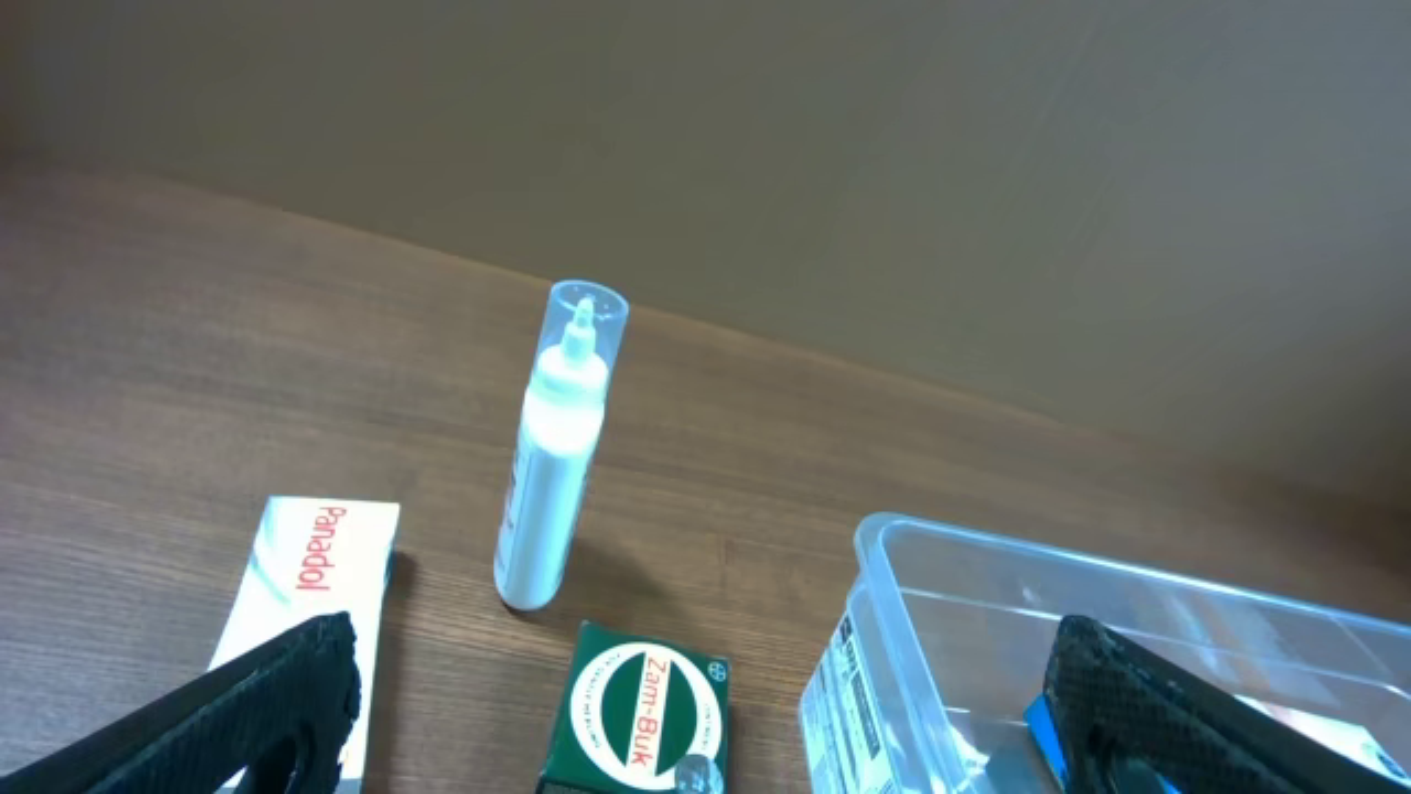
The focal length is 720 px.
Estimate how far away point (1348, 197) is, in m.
0.58
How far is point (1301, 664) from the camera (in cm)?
32.8
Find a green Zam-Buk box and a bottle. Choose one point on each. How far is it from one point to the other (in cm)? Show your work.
Green Zam-Buk box: pixel (644, 706), depth ~ 25.4 cm
Bottle: pixel (585, 318), depth ~ 25.6 cm
Difference in the image plane ~ 14.0 cm
Depth difference = 25.6 - 25.4 = 0.2 cm
Total distance = sqrt(difference in the image plane**2 + depth difference**2) = sqrt(14.0**2 + 0.2**2) = 14.0 cm
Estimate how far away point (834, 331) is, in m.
0.64
